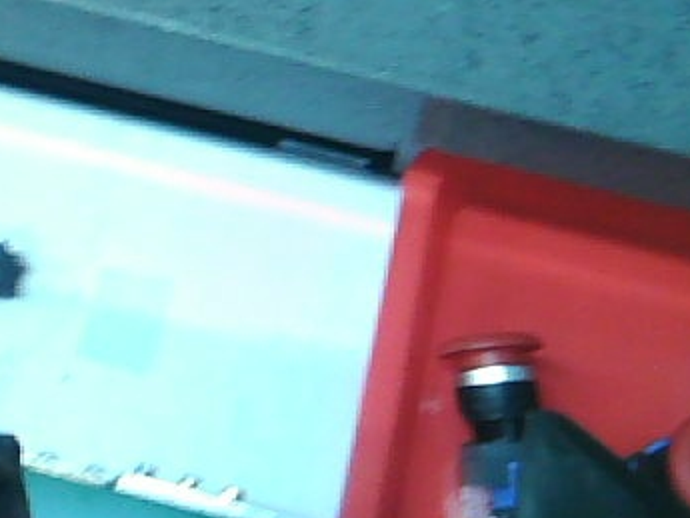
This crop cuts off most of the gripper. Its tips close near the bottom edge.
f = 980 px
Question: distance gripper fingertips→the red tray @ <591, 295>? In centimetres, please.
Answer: 30.9 cm

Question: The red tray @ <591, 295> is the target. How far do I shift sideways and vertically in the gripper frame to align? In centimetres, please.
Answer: right 12.7 cm, then down 9.3 cm

